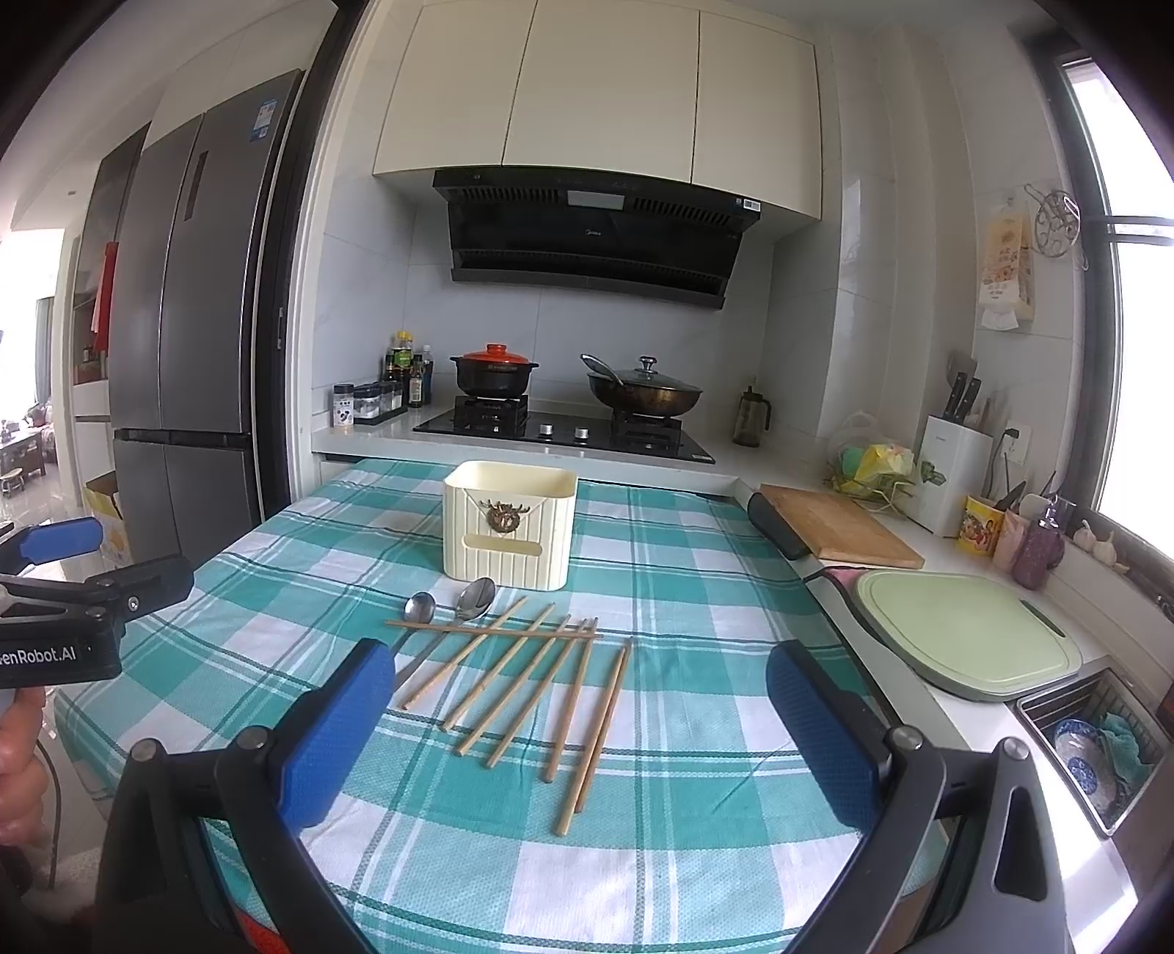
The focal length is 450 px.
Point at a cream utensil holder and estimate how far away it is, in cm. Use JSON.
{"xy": [507, 514], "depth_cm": 52.6}
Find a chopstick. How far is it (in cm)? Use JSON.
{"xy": [511, 730], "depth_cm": 34.0}
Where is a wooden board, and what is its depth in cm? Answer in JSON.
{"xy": [833, 525], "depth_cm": 67.8}
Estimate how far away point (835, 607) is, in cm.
50.6
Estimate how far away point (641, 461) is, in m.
1.003
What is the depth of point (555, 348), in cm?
146.1
